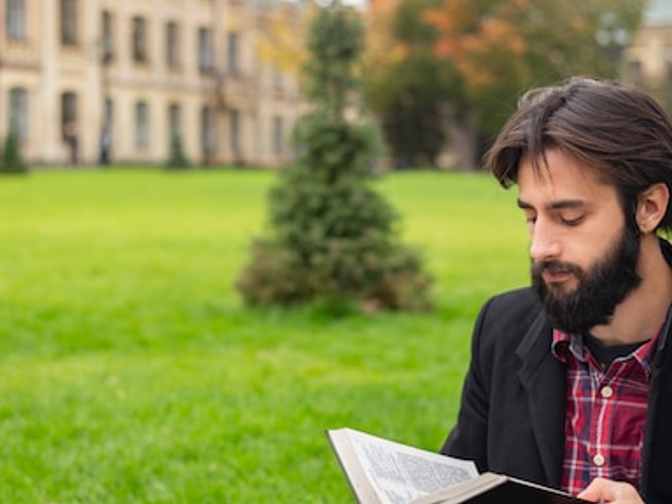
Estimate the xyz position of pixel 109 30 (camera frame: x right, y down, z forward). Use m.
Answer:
(-9.61, -9.38, 54.60)

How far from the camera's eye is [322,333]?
32.9 feet

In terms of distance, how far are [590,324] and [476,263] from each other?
12.7 m

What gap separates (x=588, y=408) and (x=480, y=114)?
50.7 metres

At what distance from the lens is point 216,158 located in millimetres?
60459

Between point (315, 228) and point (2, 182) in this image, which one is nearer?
point (315, 228)

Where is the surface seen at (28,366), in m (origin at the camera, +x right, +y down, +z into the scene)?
(-2.01, 0.75, 8.37)

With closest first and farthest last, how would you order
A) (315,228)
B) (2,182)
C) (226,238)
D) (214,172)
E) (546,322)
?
(546,322) < (315,228) < (226,238) < (2,182) < (214,172)

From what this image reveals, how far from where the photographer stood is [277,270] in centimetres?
1089

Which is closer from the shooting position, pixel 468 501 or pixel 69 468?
pixel 468 501

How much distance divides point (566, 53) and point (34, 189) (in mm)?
26726

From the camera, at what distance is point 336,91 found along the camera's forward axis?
11041mm

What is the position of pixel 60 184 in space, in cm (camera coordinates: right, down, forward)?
(-681, -166, 3170)

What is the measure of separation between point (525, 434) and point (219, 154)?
58.3 meters

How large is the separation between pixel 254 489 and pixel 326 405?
171 centimetres

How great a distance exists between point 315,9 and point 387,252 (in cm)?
216

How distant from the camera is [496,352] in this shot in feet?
10.3

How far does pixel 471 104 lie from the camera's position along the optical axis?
52341 millimetres

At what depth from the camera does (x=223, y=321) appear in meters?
10.5

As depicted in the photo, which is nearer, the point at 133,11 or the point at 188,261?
the point at 188,261

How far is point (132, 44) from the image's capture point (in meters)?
56.0

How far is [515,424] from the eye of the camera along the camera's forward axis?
9.96 feet

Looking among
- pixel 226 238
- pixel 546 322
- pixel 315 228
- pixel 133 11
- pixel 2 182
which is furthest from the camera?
pixel 133 11
